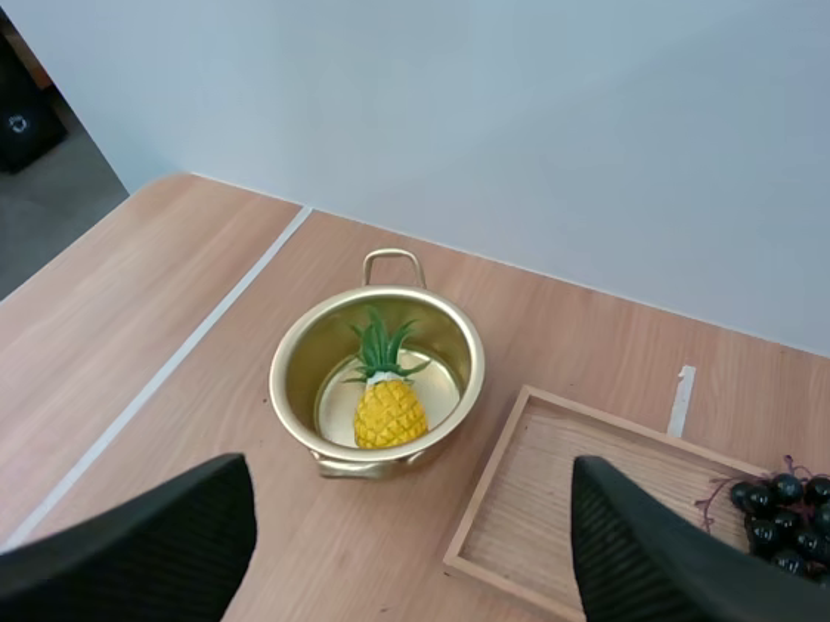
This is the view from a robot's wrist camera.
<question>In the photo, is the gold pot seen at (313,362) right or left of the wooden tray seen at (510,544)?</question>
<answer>left</answer>
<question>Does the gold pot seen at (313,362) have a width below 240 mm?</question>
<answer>yes</answer>
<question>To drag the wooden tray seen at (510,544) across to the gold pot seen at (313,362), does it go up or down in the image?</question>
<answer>up</answer>
